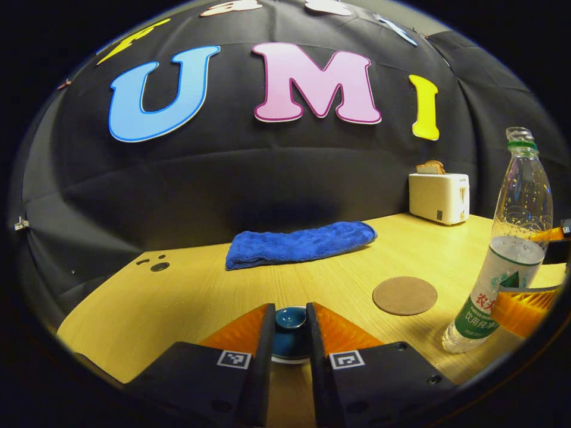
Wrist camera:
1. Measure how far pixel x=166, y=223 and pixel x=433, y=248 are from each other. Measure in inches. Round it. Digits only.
27
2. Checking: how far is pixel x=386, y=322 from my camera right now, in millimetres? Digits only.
168
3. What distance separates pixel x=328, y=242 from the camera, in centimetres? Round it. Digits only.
44
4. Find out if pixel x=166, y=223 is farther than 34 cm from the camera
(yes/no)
yes
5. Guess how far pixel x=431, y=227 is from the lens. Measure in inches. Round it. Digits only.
18
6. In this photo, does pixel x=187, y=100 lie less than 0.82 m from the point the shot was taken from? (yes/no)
yes
